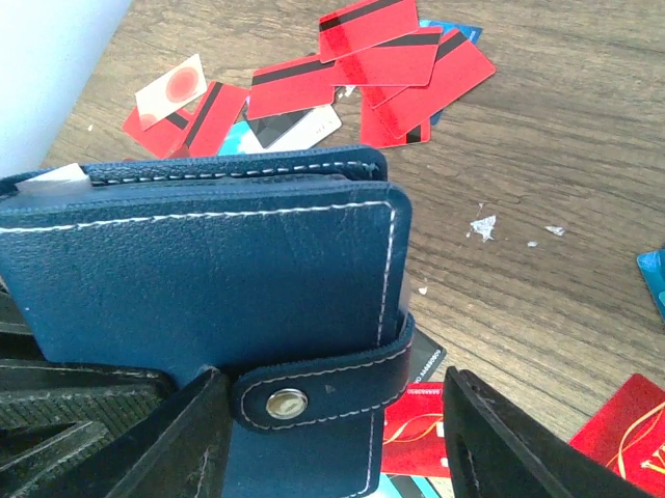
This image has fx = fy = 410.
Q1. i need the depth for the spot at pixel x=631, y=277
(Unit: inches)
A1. Approx. 9.0 in

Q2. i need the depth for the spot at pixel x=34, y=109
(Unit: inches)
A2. Approx. 20.3 in

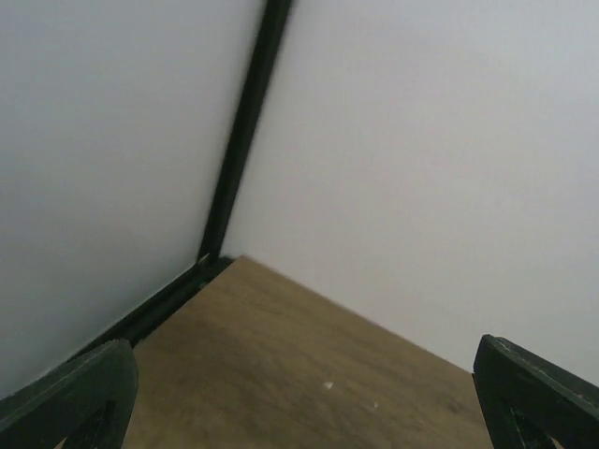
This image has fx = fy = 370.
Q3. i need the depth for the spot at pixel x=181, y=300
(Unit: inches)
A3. Approx. 20.9 in

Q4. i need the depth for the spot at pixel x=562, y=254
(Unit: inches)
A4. Approx. 18.3 in

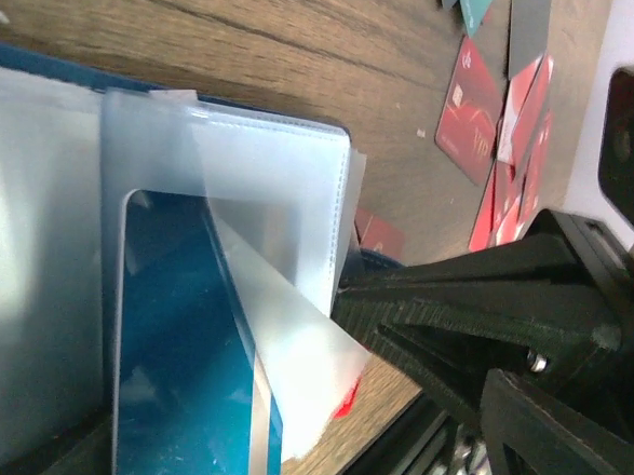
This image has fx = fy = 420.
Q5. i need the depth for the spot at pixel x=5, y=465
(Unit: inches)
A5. Approx. 2.7 in

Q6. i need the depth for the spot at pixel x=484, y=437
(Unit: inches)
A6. Approx. 3.4 in

